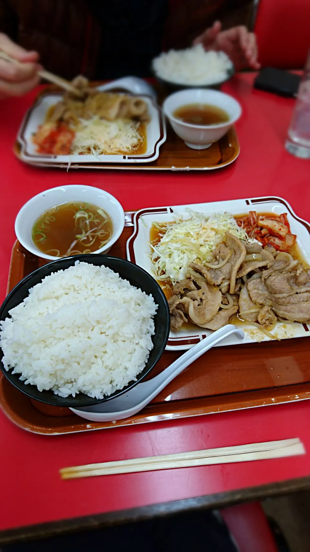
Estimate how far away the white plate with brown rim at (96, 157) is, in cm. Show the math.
Edge pixels: (16, 137), (166, 128)
True size ≈ 24.3 cm
Apparent size = √((166 − 16)² + (137 − 128)²) = 150 px
Focal length ≈ 440 px
Distance = focal length × true size ÷ apparent size = 440 × 24.3 ÷ 150 = 71.3 cm
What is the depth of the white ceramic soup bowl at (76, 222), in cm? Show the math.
Edge pixels: (14, 229), (124, 214)
True size ≈ 15.1 cm
Apparent size = √((124 − 14)² + (229 − 214)²) = 111 px
Distance = focal length × true size ÷ apparent size = 440 × 15.1 ÷ 111 = 59.9 cm
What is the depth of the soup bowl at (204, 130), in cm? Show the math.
Edge pixels: (162, 111), (241, 111)
True size ≈ 13.0 cm
Apparent size = 241 − 162 = 79 px
Distance = focal length × true size ÷ apparent size = 440 × 13.0 ÷ 79 = 72.4 cm
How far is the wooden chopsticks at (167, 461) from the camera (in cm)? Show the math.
Edge pixels: (60, 476), (303, 445)
True size ≈ 25.8 cm
Apparent size = √((303 − 60)² + (476 − 445)²) = 245 px
Distance = focal length × true size ÷ apparent size = 440 × 25.8 ÷ 245 = 46.3 cm
